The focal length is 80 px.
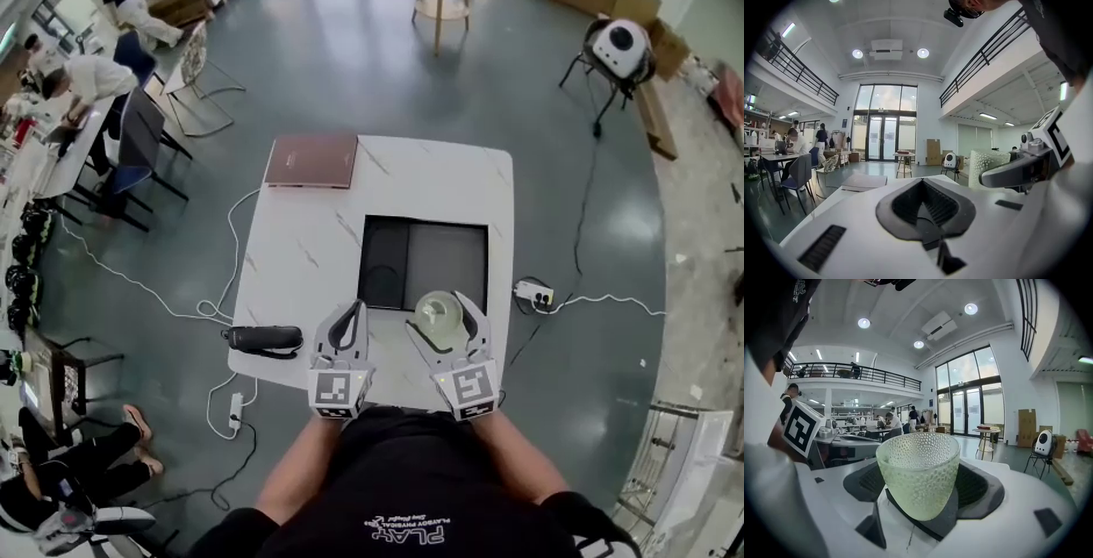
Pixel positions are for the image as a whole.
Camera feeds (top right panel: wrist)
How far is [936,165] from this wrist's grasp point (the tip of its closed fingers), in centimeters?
393.9

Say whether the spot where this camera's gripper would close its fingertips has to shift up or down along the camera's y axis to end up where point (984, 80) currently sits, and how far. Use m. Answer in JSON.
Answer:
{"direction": "up", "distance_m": 1.550}

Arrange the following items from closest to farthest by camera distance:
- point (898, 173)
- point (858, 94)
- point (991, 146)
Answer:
point (898, 173), point (858, 94), point (991, 146)

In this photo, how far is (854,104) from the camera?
3549 millimetres

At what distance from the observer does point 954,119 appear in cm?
445.7

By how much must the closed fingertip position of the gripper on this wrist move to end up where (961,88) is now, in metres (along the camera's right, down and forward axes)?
(1.512, -1.885, 2.404)

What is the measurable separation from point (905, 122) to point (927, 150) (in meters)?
1.822

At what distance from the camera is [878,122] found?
3957mm

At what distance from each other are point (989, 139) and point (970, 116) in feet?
8.897

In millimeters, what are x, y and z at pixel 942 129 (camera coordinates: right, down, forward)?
(1257, -519, 4276)

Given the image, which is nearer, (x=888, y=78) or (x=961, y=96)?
(x=961, y=96)

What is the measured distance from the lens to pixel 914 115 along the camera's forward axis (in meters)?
4.283

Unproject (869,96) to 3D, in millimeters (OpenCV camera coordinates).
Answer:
(-2732, -2381, 3855)

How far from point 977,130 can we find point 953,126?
199.1 centimetres

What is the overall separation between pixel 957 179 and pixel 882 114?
4343 millimetres

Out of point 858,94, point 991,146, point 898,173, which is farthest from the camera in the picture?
point 991,146

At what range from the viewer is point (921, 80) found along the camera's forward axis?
4.193m

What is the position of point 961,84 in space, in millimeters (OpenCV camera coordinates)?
(1563, -2045, 2531)

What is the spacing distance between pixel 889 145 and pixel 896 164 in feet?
3.372

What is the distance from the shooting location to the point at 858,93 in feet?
12.080

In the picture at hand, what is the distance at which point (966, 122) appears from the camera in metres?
4.628

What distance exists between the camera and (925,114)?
413.5 centimetres

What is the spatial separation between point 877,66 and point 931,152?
5474mm

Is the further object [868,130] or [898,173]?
[868,130]

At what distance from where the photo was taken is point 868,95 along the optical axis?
3.850 m

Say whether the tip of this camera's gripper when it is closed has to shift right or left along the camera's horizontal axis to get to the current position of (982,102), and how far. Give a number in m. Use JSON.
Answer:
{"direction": "right", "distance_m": 2.376}

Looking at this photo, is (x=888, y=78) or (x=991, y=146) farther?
(x=991, y=146)
